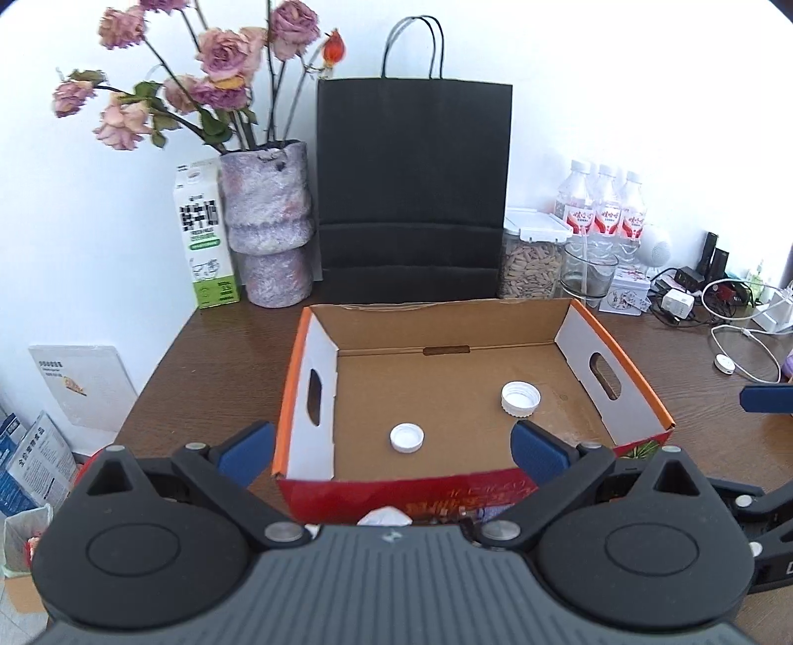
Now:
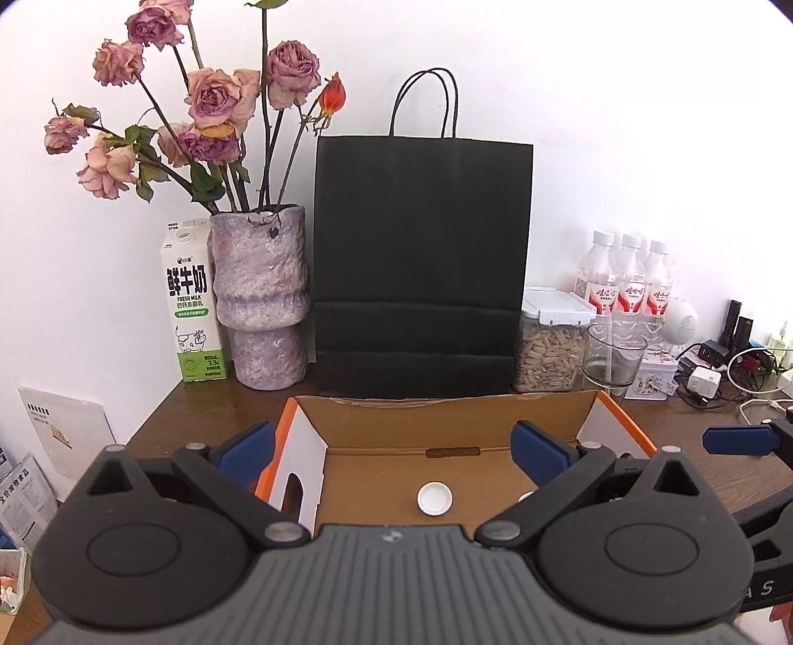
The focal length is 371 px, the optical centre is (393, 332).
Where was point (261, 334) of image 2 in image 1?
[272, 256]
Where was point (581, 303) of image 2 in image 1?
[559, 223]
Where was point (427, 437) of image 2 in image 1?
[424, 337]
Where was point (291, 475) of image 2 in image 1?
[312, 370]
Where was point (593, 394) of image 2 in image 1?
[567, 301]
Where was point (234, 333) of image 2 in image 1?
[246, 258]
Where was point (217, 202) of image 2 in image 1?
[225, 143]
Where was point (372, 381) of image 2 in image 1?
[373, 292]
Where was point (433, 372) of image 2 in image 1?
[427, 283]
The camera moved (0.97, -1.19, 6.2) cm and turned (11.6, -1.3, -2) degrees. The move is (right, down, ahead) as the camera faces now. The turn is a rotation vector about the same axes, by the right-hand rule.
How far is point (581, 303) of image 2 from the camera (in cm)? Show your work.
Same point in image 1: (559, 223)
Lens distortion: too large to triangulate
Depth ≈ 47.6 cm
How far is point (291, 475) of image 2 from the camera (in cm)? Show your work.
Same point in image 1: (312, 370)
Lens distortion: too large to triangulate
Depth ≈ 27.7 cm
